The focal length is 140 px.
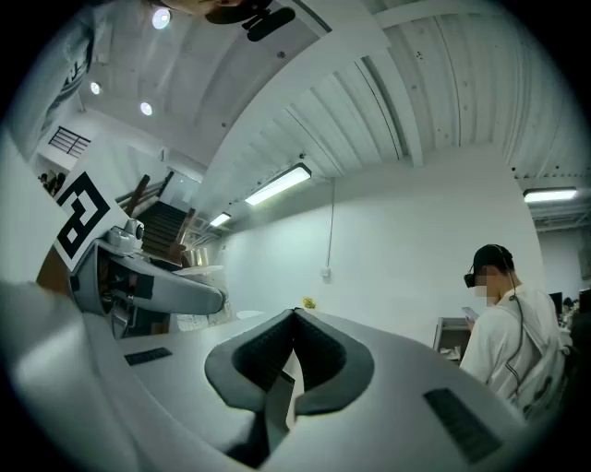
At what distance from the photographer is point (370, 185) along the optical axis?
140.9cm

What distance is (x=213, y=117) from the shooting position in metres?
2.795

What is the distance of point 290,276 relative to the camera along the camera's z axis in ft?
5.700

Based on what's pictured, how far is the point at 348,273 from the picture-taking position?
4.107 ft

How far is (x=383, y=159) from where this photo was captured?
1.367 metres

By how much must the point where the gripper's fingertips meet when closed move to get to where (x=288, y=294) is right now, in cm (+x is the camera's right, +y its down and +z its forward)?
(-9.7, 68.6, 153.6)

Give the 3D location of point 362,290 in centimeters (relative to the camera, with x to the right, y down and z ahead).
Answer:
(56.5, 48.8, 110.2)

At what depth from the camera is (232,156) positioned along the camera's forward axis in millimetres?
1381

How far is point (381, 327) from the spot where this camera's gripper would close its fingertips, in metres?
1.225

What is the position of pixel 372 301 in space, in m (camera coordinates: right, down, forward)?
(0.622, 0.557, 1.010)

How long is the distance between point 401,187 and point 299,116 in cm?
121.1

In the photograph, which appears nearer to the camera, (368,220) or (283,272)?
(368,220)

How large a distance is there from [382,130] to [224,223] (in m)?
4.213

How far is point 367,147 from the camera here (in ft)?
4.286

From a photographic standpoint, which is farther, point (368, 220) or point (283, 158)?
point (283, 158)

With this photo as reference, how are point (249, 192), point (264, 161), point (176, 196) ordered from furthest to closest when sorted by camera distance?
point (176, 196) → point (249, 192) → point (264, 161)

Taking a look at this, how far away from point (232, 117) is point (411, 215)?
4.332 meters

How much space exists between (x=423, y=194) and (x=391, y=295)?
0.938 m

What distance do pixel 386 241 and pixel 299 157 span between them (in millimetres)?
1341

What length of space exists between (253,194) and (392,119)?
1.860 meters

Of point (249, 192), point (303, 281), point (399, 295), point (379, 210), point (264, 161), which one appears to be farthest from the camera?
point (249, 192)

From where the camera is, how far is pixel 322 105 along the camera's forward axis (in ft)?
3.248

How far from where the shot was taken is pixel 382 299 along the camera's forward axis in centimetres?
96.5

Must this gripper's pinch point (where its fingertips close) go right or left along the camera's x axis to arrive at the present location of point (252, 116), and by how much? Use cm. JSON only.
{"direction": "left", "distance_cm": 36.6}

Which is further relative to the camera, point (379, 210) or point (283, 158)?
point (283, 158)

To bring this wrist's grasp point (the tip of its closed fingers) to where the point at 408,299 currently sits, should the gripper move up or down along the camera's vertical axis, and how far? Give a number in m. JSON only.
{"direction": "down", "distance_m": 0.434}

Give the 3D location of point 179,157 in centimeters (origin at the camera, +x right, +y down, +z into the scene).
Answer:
(-409.0, -270.2, 366.9)
